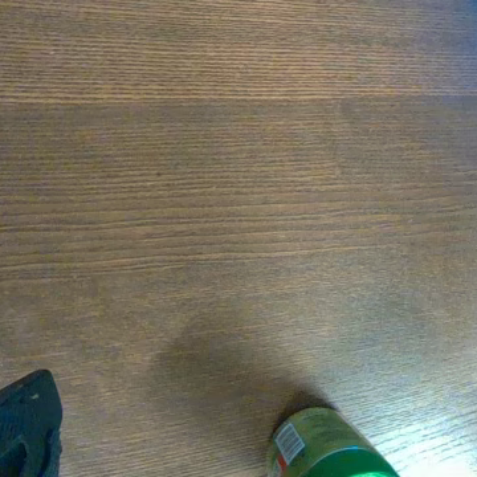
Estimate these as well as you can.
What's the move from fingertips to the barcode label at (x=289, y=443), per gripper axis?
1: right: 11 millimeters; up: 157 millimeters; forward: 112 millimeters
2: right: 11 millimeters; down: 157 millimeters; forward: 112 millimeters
2
